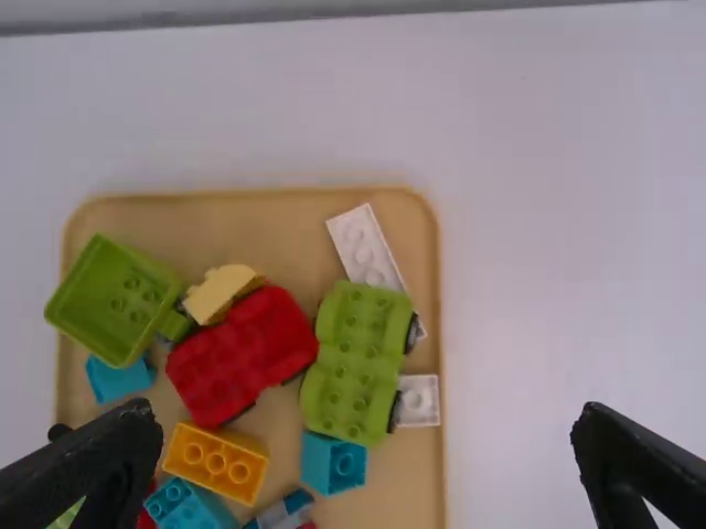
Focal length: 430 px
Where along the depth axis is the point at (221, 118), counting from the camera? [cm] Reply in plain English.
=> From the lens, the point at (221, 118) is about 31.4 cm away.
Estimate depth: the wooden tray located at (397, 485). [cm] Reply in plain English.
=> The wooden tray located at (397, 485) has a depth from the camera of 28.0 cm.
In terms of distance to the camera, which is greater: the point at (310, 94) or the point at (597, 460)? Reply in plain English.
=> Between the point at (310, 94) and the point at (597, 460), the more distant from the lens is the point at (310, 94).
